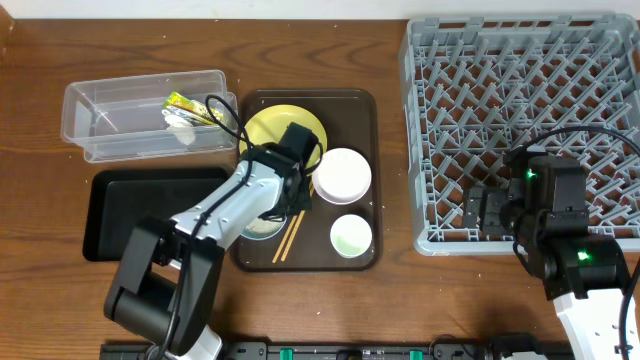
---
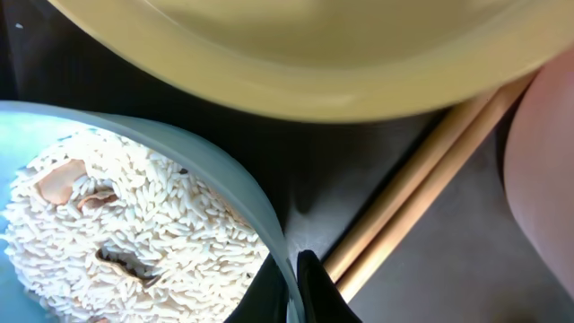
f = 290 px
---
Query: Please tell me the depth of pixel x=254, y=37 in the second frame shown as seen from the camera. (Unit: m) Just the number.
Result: 0.083
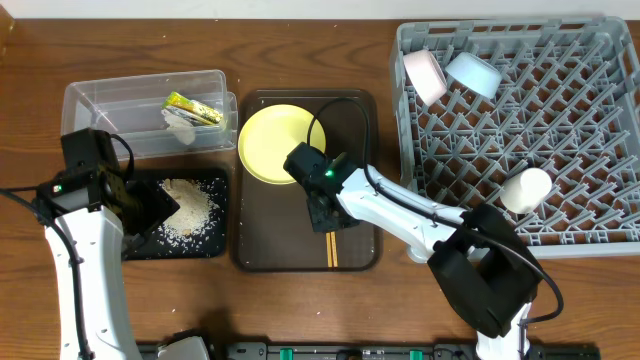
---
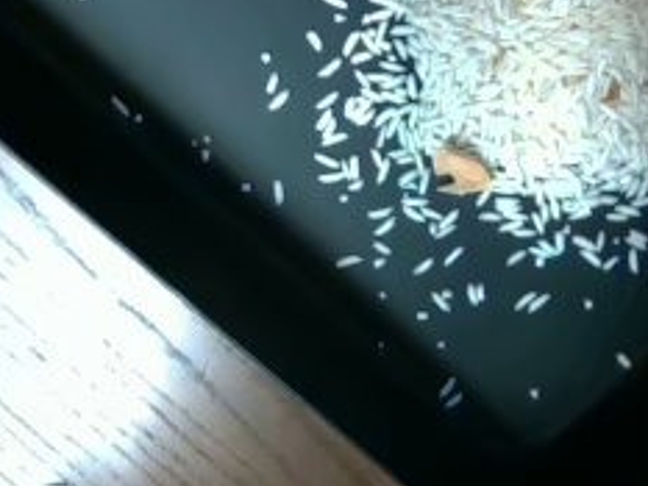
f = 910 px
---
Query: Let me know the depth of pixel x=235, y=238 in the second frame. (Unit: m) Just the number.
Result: 0.104
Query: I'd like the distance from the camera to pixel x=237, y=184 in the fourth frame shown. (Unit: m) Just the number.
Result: 0.234
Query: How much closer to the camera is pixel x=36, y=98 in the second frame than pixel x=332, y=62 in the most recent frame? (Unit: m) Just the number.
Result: 0.130
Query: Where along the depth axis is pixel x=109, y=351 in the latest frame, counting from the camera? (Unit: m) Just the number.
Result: 0.254
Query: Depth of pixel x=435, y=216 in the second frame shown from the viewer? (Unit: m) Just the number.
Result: 0.109
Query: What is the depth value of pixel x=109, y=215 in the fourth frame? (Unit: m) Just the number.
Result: 0.204
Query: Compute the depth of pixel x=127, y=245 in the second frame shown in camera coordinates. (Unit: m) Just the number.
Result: 0.107
